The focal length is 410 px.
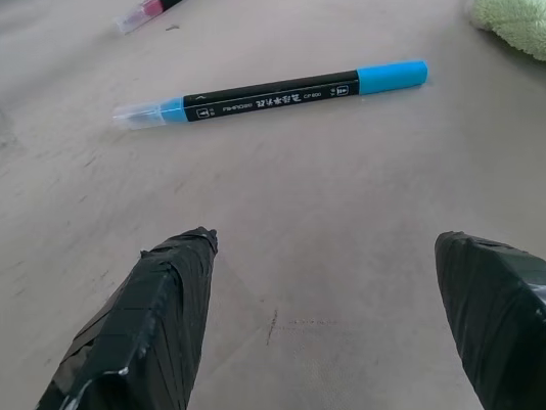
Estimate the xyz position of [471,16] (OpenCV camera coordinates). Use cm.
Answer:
(10.4, -9.8, 20.7)

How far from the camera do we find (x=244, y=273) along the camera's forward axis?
5.53 inches

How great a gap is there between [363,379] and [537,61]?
6.56 inches

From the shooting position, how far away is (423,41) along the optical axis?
0.204 m

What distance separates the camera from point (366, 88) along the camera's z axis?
186mm

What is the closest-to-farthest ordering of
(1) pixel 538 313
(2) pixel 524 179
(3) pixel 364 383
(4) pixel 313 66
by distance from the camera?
(1) pixel 538 313 < (3) pixel 364 383 < (2) pixel 524 179 < (4) pixel 313 66

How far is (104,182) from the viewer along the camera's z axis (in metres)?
0.178

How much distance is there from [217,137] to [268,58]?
6.1cm

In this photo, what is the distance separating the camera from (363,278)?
0.434 ft

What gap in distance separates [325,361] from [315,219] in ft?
0.169

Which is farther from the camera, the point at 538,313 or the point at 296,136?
the point at 296,136

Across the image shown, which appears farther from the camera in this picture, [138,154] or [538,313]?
[138,154]

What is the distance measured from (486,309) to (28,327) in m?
0.142

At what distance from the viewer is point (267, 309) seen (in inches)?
5.17

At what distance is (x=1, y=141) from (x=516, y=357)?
23.5 cm

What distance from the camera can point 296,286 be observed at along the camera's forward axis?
134 mm

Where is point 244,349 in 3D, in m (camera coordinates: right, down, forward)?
(-0.008, 0.045, 0.125)

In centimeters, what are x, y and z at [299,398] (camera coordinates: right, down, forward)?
(0.8, 5.5, 11.3)

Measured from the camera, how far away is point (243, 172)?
0.554 feet

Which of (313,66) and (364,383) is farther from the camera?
(313,66)

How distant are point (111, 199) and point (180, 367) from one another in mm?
115

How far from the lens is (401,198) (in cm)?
14.9

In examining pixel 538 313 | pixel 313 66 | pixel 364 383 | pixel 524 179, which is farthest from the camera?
pixel 313 66
